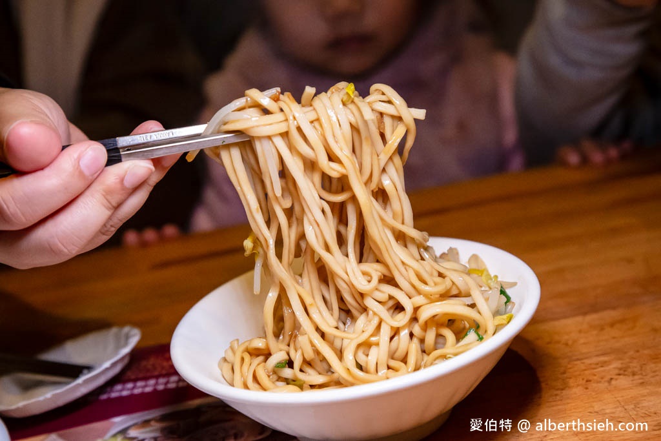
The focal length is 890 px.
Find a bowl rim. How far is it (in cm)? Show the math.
Position in the image: (368, 387)
Opposite edges: (191, 384), (532, 315)
Apparent span = √((532 - 191)² + (384 - 315)²) = 348 px
Real span ≈ 14.0 cm
Depth = focal length × real span / apparent span = 890 × 14.0 / 348 = 35.8 cm
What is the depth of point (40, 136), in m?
0.39
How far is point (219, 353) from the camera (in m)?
0.44
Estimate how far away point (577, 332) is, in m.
0.47
